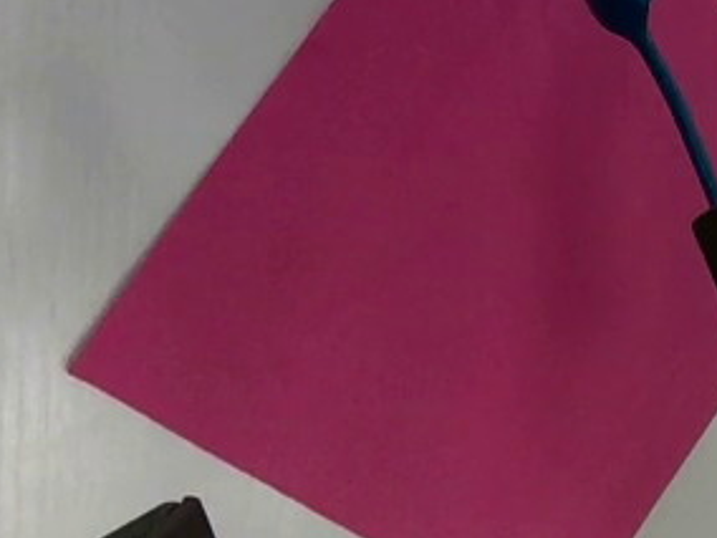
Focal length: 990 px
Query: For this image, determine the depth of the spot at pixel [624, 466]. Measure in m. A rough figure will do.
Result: 0.33 metres.
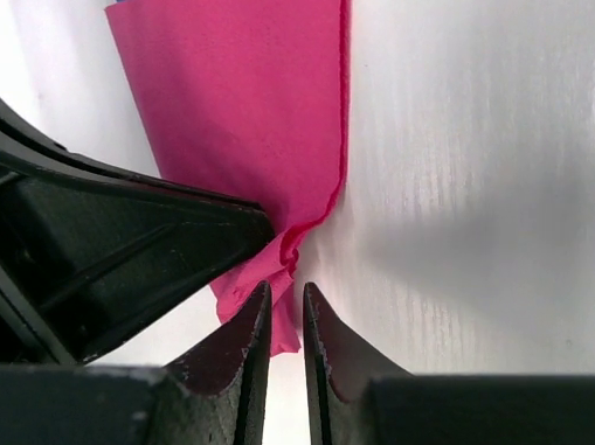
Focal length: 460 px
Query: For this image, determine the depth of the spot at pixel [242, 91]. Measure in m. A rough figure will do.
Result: 0.17 metres.
